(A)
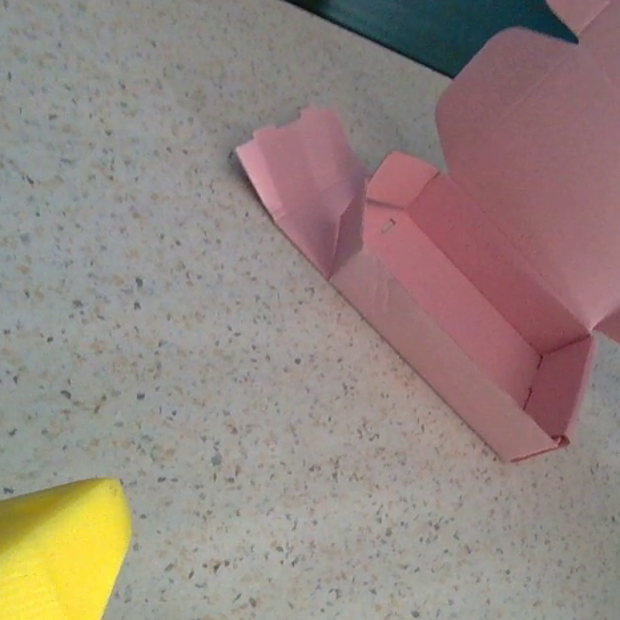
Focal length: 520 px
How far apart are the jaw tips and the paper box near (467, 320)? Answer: 25.7 centimetres.
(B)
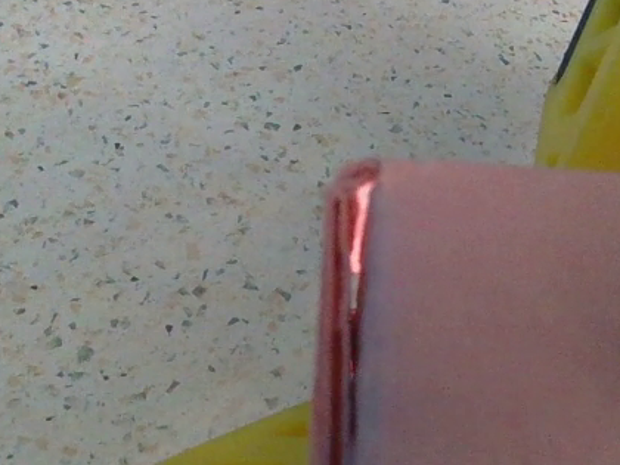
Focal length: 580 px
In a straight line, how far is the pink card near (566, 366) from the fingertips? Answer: 5.3 centimetres.
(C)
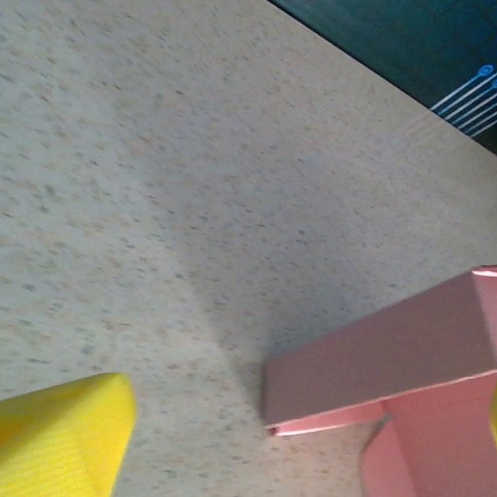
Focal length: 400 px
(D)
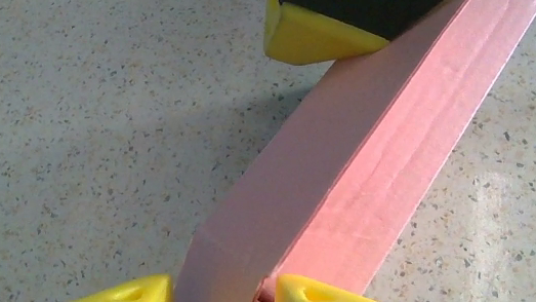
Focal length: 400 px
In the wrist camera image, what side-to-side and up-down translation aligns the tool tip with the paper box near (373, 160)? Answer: Right by 5.2 centimetres, up by 0.7 centimetres.
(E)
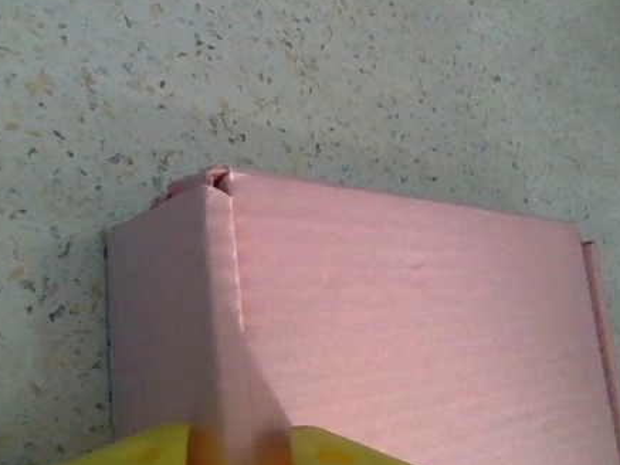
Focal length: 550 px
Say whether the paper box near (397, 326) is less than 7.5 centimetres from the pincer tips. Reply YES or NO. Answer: YES.
